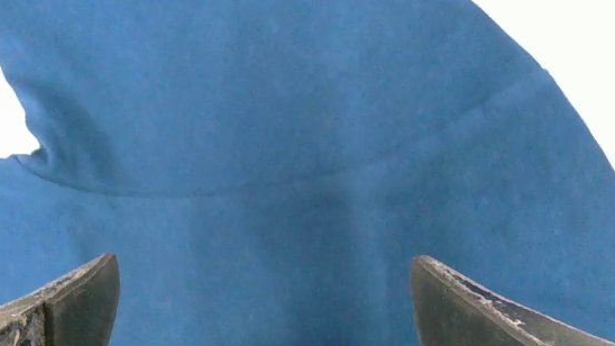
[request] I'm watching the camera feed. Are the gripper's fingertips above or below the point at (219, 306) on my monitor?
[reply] Above.
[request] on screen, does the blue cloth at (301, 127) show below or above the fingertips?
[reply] Above.
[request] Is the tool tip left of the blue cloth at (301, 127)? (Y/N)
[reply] Y
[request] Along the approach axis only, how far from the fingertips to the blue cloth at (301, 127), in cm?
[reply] 6.6 centimeters.
